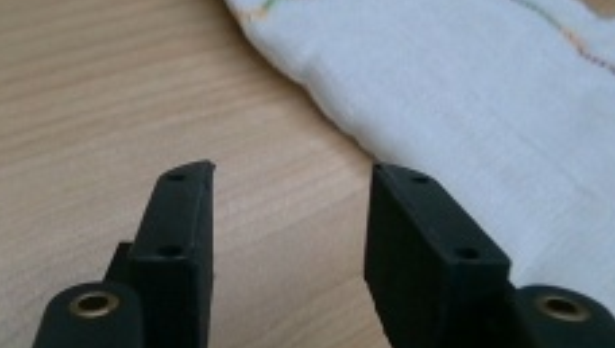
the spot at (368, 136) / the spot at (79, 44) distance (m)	0.09
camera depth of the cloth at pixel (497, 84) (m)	0.20
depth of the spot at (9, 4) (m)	0.17
